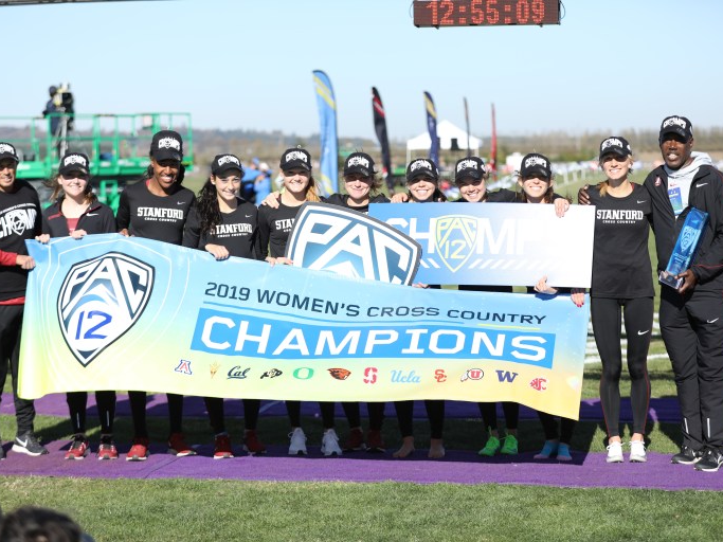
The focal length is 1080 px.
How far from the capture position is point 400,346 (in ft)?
24.0

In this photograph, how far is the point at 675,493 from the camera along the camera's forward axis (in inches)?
266

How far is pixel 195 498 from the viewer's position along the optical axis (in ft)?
22.5

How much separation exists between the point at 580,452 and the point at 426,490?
1.67 meters

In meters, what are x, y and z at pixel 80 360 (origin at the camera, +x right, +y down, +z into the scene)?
(-1.98, 0.63, 7.64)

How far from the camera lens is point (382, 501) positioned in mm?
6691

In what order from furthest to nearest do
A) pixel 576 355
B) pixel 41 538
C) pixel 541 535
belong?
pixel 576 355, pixel 541 535, pixel 41 538

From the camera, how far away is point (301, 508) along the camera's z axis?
6.58 metres

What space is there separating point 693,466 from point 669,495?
2.92 feet

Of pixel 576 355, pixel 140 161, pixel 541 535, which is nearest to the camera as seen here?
pixel 541 535

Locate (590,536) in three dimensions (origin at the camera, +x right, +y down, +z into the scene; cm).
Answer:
(127, 147, 597)

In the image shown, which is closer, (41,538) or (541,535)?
(41,538)

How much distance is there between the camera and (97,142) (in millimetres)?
26932

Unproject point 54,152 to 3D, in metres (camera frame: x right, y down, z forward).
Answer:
(-7.51, -2.89, 26.40)

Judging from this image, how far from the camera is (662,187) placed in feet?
24.6

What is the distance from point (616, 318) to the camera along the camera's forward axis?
762 centimetres

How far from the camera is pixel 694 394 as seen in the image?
25.0 ft

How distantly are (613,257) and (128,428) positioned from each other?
433 cm

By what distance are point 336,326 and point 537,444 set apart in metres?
2.08

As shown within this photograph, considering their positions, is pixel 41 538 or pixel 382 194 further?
pixel 382 194

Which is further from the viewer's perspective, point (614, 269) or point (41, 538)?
point (614, 269)

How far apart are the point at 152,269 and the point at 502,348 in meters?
2.51

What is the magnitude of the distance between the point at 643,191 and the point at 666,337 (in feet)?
3.46
